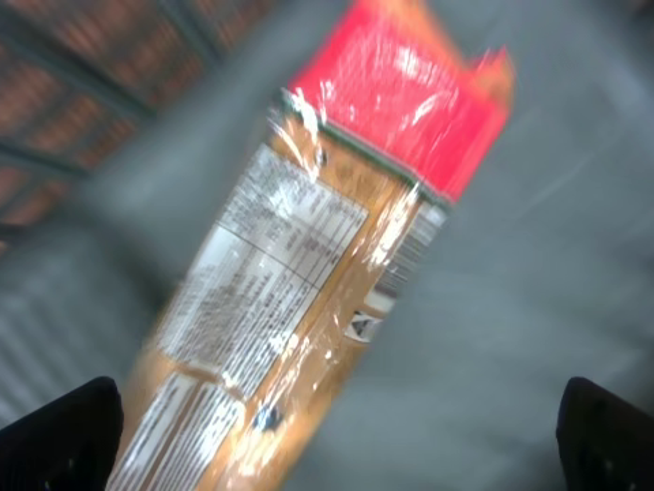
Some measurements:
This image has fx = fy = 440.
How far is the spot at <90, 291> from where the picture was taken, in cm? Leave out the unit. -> 21.5
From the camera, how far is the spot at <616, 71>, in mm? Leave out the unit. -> 197
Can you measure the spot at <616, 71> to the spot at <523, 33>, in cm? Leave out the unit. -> 4.5
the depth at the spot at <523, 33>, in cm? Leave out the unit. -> 19.9
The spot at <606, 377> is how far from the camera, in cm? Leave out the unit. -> 23.0
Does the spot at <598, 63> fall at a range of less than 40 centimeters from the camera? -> yes
